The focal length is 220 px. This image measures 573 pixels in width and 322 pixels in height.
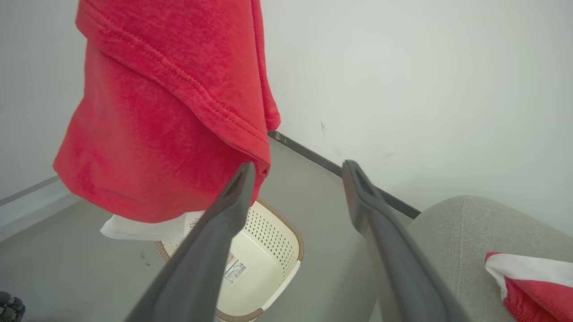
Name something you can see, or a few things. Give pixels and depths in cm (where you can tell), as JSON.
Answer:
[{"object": "hanging garment", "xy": [165, 112]}, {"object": "basket", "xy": [264, 250], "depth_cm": 64.5}]

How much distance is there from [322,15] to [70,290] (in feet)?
3.39

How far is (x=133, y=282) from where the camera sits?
0.54m

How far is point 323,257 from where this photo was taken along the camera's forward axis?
26.26 inches

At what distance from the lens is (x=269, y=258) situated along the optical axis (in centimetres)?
63.0

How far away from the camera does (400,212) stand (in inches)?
33.20

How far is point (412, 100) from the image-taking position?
2.172ft

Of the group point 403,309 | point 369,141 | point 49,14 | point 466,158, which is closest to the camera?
point 403,309

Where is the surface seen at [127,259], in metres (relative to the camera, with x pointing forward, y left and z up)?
(0.584, 0.426, -0.268)

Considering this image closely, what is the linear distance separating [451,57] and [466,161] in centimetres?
30.6

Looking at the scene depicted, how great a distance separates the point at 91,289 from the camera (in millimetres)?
516

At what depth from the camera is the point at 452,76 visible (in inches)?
22.71

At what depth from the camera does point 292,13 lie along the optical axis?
761mm

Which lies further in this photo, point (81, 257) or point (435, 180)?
point (435, 180)

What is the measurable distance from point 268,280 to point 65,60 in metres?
0.75

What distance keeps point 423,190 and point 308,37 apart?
67.0 centimetres

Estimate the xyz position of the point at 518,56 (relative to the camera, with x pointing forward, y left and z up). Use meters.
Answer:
(0.480, -0.536, 0.240)
